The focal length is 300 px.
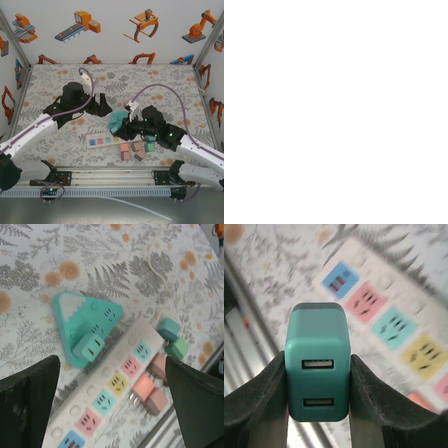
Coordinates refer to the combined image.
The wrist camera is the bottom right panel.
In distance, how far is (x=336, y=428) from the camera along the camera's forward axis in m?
0.340

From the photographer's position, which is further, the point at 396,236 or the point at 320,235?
the point at 320,235

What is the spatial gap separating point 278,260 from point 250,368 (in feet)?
0.515

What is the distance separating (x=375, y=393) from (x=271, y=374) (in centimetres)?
3.8

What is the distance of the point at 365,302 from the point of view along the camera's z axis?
0.323 m

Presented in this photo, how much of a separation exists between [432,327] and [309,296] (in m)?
0.166

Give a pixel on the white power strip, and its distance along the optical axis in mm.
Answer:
[412,341], 297 mm

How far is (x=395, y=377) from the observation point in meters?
0.328

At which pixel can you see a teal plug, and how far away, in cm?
(316,363), 11.8 cm

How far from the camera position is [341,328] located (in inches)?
4.87

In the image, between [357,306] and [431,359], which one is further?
[357,306]

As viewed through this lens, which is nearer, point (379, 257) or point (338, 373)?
point (338, 373)

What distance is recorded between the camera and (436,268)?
33.0 centimetres

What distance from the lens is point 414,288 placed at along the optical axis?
30.5cm

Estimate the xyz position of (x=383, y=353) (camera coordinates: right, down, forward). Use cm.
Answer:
(4.8, 1.7, 30.7)

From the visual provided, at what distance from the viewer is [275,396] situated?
9.0 cm

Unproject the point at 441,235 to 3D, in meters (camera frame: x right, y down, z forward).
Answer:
(0.119, -0.114, 0.334)

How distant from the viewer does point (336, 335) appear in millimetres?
118
